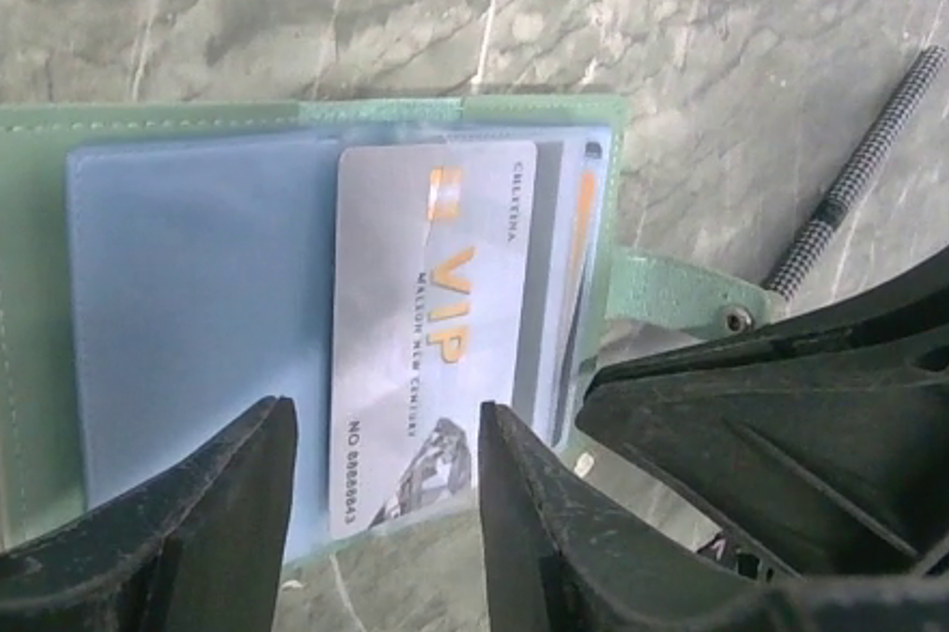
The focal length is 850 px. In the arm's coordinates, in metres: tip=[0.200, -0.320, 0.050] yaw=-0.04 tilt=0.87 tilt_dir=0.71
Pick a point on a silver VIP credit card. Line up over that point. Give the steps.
Silver VIP credit card: at (433, 327)
Going straight down, the gripper lands at: (322, 374)
Offset right in the image ≈ 0.028 m
Offset up in the image ≈ 0.004 m
Image right, in the arm's axes = (cos(yaw), sin(yaw)) = (cos(-0.04), sin(-0.04)) = (0.999, -0.040)
Image up, in the arm's axes = (-sin(yaw), cos(yaw)) = (0.040, 0.999)
Move = offset right × image right + offset up × image up = 0.028 × (0.999, -0.040) + 0.004 × (0.040, 0.999) = (0.028, 0.003) m
Target = tip + move = (0.200, -0.320) + (0.028, 0.003) = (0.228, -0.317) m
Distance to move = √(0.028² + 0.003²) = 0.028 m
Lined up to begin with (within 0.02 m)? 0.028 ≥ 0.02, so no
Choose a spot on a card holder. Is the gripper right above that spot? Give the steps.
Card holder: at (186, 252)
Going straight down, the gripper lands at: (322, 374)
Offset right in the image ≈ -0.028 m
Offset up in the image ≈ 0.030 m
Image right, in the arm's axes = (cos(yaw), sin(yaw)) = (cos(-0.04), sin(-0.04)) = (0.999, -0.040)
Image up, in the arm's axes = (-sin(yaw), cos(yaw)) = (0.040, 0.999)
Move = offset right × image right + offset up × image up = -0.028 × (0.999, -0.040) + 0.030 × (0.040, 0.999) = (-0.027, 0.031) m
Target = tip + move = (0.200, -0.320) + (-0.027, 0.031) = (0.173, -0.289) m
Distance to move = √((-0.027)² + 0.031²) = 0.041 m
Lined up (within 0.02 m)? 0.041 ≥ 0.02, so no
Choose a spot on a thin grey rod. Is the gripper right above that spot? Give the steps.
Thin grey rod: at (863, 155)
Going straight down, the gripper lands at: (322, 374)
Offset right in the image ≈ 0.242 m
Offset up in the image ≈ 0.025 m
Image right, in the arm's axes = (cos(yaw), sin(yaw)) = (cos(-0.04), sin(-0.04)) = (0.999, -0.040)
Image up, in the arm's axes = (-sin(yaw), cos(yaw)) = (0.040, 0.999)
Move = offset right × image right + offset up × image up = 0.242 × (0.999, -0.040) + 0.025 × (0.040, 0.999) = (0.243, 0.015) m
Target = tip + move = (0.200, -0.320) + (0.243, 0.015) = (0.443, -0.305) m
Distance to move = √(0.243² + 0.015²) = 0.243 m
Lined up (within 0.02 m)? 0.243 ≥ 0.02, so no
